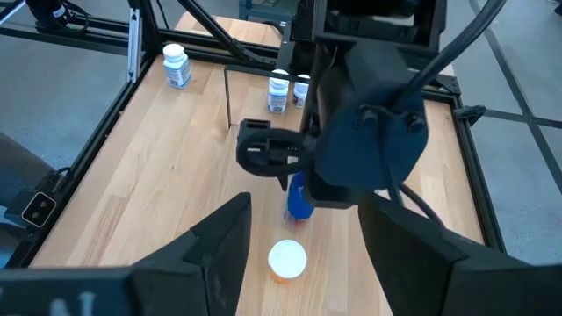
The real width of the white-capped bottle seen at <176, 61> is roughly 52 millimetres.
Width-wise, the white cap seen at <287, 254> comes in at 45 millimetres.
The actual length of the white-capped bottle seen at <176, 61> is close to 90 millimetres.
